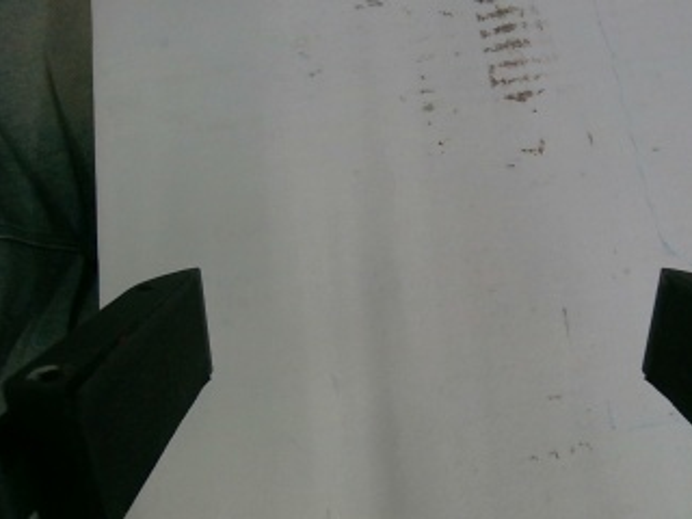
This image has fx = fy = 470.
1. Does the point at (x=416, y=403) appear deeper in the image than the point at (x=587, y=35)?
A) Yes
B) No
B
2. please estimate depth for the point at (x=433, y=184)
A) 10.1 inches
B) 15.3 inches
A
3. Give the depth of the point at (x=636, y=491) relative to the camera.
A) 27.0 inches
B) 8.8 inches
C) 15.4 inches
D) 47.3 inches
B
